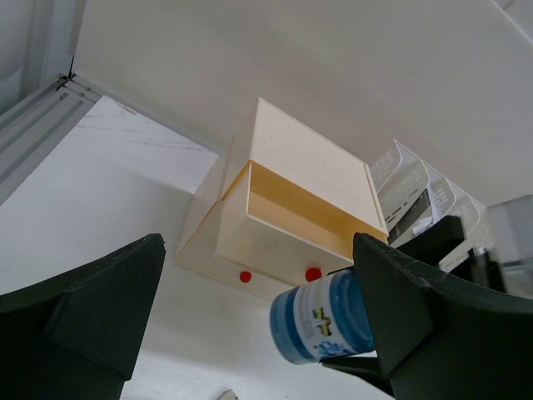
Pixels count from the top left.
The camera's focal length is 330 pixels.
Input: Is the bottle at <325, 316> on the left or right of the gripper as seen in the photo?
Output: Right.
Input: How far forward must the end effector still travel before its fingertips draw even with the bottle at <325, 316> (cm)?
Output: 0.6 cm.
